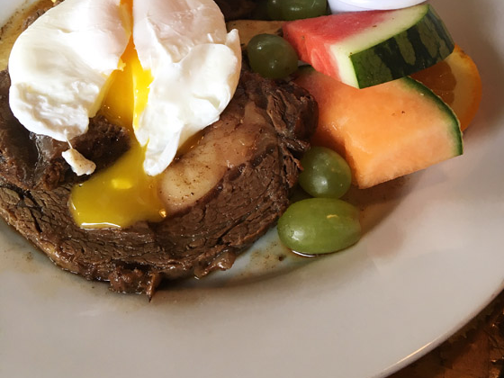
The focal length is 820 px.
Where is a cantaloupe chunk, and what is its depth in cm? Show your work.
Pixel: (382, 125)
Opposite edges: (296, 80), (462, 148)
Apparent span = sqrt((462 - 296)^2 + (148 - 80)^2) = 179 px
True span: about 6.9 cm
Depth = focal length * true span / apparent span = 820 * 6.9 / 179 = 31.6 cm
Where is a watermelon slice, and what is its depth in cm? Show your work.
Pixel: (371, 42)
Opposite edges: (284, 39), (452, 40)
Apparent span = sqrt((452 - 284)^2 + (40 - 39)^2) = 168 px
True span: about 6.6 cm
Depth = focal length * true span / apparent span = 820 * 6.6 / 168 = 32.2 cm
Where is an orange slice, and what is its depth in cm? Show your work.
Pixel: (455, 84)
Opposite edges: (441, 61), (473, 117)
Apparent span = sqrt((473 - 441)^2 + (117 - 61)^2) = 64 px
True span: about 2.6 cm
Depth = focal length * true span / apparent span = 820 * 2.6 / 64 = 33.3 cm
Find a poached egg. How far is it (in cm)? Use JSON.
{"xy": [127, 83], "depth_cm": 32.3}
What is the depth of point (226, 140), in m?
0.32
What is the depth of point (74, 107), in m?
0.31
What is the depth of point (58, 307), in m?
0.28
